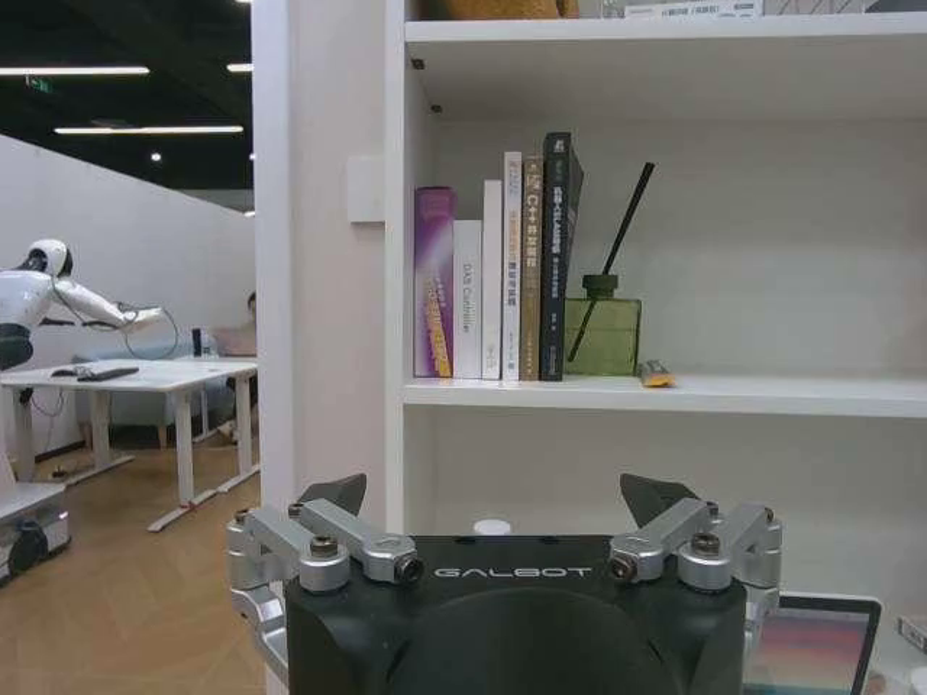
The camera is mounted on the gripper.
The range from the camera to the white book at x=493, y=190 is 593 millimetres.
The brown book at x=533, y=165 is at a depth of 587 millimetres.
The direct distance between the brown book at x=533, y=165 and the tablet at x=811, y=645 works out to 490 millimetres.
